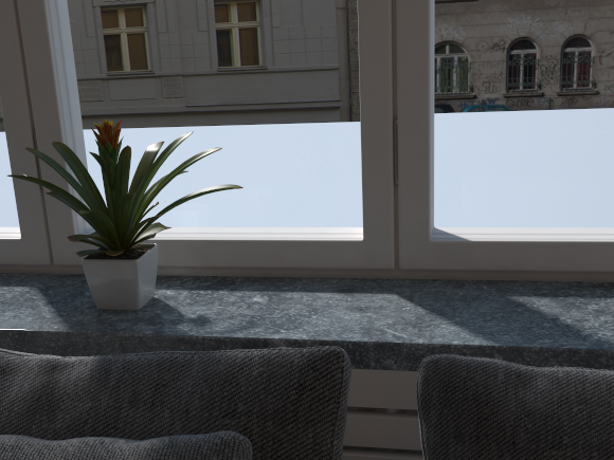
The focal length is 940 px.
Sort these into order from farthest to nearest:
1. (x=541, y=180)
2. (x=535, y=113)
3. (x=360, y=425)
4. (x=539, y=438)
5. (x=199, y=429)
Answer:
(x=535, y=113), (x=541, y=180), (x=360, y=425), (x=199, y=429), (x=539, y=438)

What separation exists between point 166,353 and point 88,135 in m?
58.5

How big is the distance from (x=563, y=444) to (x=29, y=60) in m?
1.20

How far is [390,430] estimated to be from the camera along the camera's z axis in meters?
1.46

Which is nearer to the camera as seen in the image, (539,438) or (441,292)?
(539,438)

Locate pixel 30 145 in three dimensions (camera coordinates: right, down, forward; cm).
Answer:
(-53, -16, 180)

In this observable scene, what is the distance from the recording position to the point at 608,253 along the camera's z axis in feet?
5.37

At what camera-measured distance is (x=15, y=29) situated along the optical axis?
174 centimetres

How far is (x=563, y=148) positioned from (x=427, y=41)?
48690mm

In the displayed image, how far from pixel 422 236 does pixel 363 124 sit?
22 cm

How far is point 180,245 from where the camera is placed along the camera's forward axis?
1.79 metres

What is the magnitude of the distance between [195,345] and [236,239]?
0.33 meters

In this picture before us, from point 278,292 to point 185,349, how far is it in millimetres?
252

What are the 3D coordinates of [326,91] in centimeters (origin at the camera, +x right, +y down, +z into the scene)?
(111, -814, 5660)

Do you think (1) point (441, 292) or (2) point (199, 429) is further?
(1) point (441, 292)

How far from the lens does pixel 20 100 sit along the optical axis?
69.9 inches

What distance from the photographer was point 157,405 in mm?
1209

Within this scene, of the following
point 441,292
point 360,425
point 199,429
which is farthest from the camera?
point 441,292

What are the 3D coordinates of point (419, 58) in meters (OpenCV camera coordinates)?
(0.19, -0.28, 1.62)

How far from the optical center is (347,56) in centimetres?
5600

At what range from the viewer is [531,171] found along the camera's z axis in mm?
47037

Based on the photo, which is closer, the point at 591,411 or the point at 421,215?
the point at 591,411

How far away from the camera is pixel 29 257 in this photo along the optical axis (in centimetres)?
186
